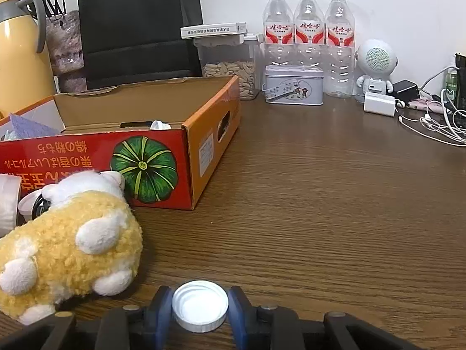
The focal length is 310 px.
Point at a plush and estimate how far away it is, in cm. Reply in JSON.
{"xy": [64, 248], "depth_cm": 15.6}
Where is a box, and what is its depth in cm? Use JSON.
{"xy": [102, 160], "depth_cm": 24.8}
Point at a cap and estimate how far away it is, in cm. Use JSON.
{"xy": [200, 305], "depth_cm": 13.8}
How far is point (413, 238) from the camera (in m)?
0.20
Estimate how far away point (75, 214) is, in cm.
16.3
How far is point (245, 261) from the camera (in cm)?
20.3
